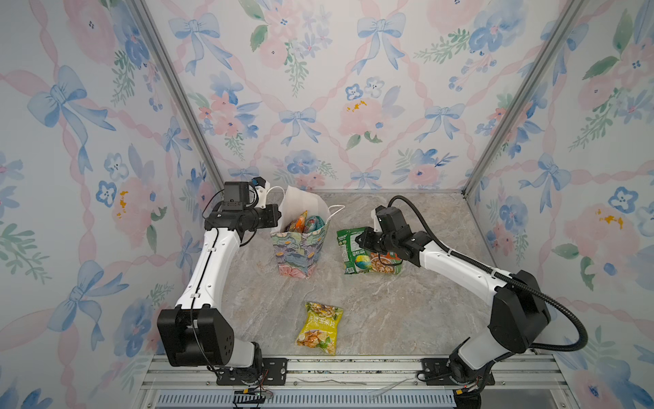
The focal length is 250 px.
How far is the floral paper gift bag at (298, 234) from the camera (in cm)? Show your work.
Actual size: about 32.7 cm
Edges: (287, 276), (309, 191)
Size in pixels = sqrt((309 - 287)^2 + (276 - 191)^2) = 88 px
Distance from the camera = focal length * actual size / size in pixels = 250 * 32.7 / 88 = 92.9 cm
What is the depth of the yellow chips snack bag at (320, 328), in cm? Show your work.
Actual size: about 11.5 cm
Edges: (302, 324), (338, 331)
Size in pixels = sqrt((338 - 302)^2 + (331 - 324)^2) = 37 px
Distance from the camera = focal length * actual size / size in pixels = 250 * 11.5 / 37 = 77.7 cm
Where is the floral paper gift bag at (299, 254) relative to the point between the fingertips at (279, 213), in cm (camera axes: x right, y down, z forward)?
6.1, 13.5, 1.6
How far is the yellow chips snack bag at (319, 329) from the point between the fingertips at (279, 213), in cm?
38.6
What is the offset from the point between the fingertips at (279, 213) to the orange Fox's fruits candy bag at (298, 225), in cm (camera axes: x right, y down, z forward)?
5.3, 3.8, 6.3
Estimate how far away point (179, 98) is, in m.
0.881
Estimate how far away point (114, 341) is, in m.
0.631
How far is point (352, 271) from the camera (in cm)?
87.6
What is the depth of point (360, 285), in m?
0.934
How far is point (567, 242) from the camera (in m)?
0.732
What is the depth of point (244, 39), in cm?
78.8
